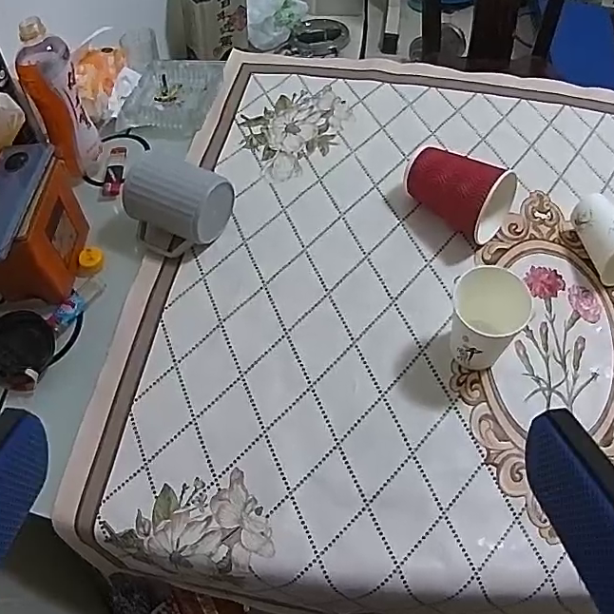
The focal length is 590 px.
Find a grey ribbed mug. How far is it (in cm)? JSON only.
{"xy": [179, 201], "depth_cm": 61.7}
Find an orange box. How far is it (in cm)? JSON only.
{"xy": [36, 233], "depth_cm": 55.8}
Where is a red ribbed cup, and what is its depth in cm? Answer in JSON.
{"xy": [455, 190], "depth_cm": 61.1}
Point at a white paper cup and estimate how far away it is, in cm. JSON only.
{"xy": [488, 316], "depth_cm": 50.5}
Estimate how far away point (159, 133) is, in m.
0.80
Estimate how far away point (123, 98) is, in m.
0.80
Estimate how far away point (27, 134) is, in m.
0.67
